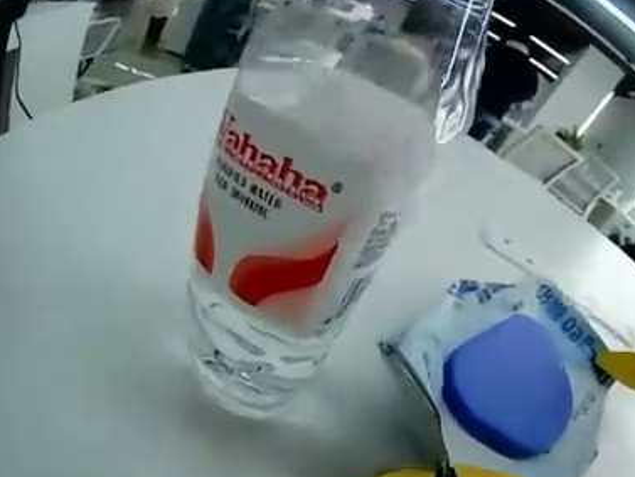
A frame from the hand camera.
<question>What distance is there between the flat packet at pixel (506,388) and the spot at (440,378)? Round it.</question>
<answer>Approximately 3cm.</answer>
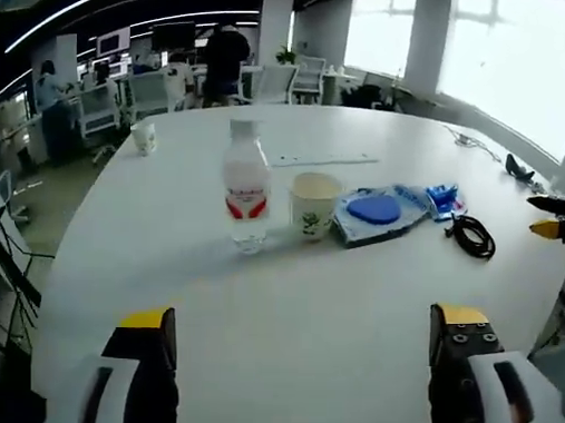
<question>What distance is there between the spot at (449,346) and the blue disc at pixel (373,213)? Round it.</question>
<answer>Approximately 34cm.</answer>
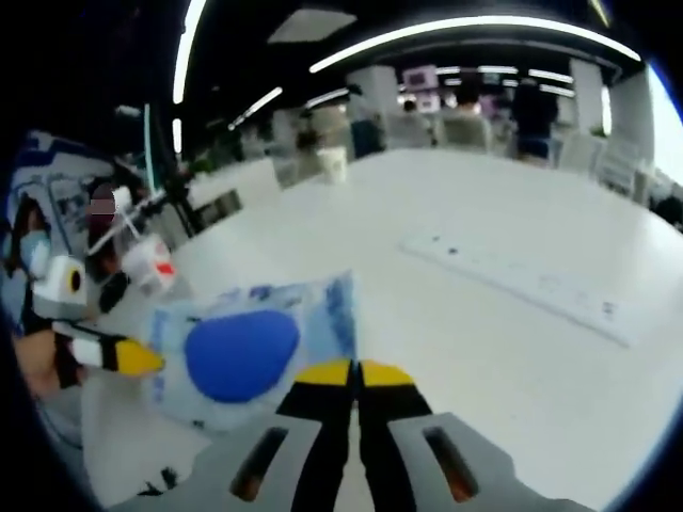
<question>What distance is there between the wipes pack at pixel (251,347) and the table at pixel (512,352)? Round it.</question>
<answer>Approximately 19cm.</answer>
